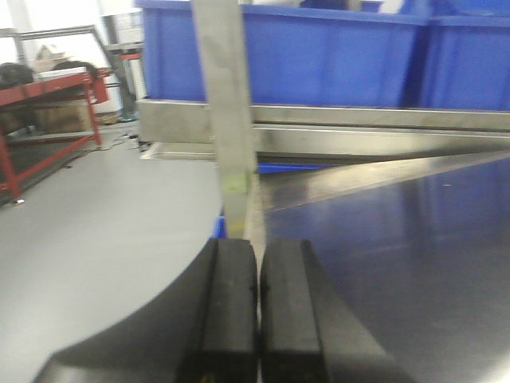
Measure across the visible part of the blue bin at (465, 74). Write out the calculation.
Actual span ~ 15.1 cm
Edges: (464, 109), (467, 16)
Span in the image = sqrt((467 - 464)**2 + (109 - 16)**2) = 93 px
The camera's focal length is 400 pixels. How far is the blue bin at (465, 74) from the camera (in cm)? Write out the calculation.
Distance = focal length * actual span / span in the image = 400 * 15.1 / 93 = 64.9 cm
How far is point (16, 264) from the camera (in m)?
1.87
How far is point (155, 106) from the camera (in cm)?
65.4
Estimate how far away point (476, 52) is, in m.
0.66
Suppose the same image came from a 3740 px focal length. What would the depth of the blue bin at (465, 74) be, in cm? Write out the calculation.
Distance = focal length * actual span / span in the image = 3740 * 15.1 / 93 = 607.2 cm
